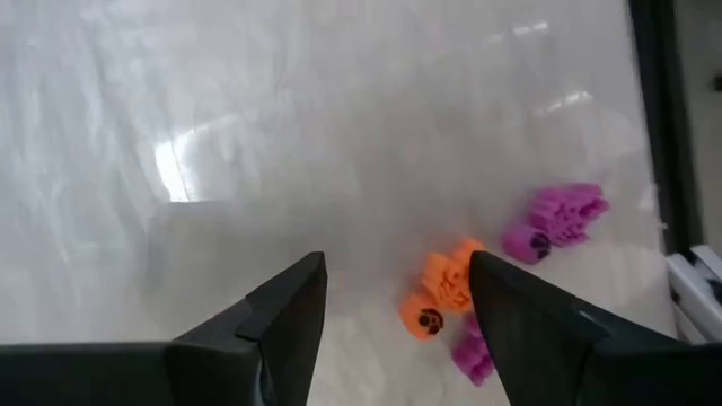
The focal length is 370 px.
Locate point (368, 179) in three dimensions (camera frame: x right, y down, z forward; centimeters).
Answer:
(0.1, -1.0, 13.8)

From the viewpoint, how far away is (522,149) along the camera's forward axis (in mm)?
149

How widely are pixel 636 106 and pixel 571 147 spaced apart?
0.037m

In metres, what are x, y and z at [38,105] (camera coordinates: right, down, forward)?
(-0.103, -0.032, 0.114)

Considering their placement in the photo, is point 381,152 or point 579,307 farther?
point 381,152

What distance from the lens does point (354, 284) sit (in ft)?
0.460

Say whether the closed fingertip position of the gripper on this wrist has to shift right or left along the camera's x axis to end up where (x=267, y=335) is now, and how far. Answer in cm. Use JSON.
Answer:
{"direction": "left", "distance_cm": 2.7}

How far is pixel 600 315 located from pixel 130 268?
5.35 inches

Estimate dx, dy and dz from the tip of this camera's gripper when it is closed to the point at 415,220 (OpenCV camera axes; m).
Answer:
(0.010, -0.013, 0.033)

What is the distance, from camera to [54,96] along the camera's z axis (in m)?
0.114

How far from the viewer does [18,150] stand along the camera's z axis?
11.4 cm

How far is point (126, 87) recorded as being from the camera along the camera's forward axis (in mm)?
118

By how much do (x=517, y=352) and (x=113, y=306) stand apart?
12.7 cm

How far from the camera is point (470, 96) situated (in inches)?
5.63

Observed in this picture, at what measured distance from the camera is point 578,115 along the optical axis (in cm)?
15.3

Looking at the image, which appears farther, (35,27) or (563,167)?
(563,167)

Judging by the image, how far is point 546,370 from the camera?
0.069 metres

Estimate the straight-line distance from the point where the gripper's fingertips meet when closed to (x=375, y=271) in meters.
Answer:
0.033

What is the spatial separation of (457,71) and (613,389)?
11.8 cm

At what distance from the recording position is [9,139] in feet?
0.371

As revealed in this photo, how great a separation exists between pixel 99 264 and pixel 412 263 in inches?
4.33

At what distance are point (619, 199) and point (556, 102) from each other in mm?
53

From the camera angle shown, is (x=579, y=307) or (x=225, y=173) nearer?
(x=579, y=307)

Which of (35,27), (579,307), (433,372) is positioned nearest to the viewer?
(579,307)

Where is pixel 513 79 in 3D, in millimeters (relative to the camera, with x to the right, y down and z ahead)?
(60, -51, 146)

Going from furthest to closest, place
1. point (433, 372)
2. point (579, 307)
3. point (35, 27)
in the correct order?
point (433, 372) > point (35, 27) > point (579, 307)

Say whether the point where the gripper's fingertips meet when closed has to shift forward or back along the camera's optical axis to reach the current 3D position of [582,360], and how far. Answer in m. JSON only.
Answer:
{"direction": "back", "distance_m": 0.050}
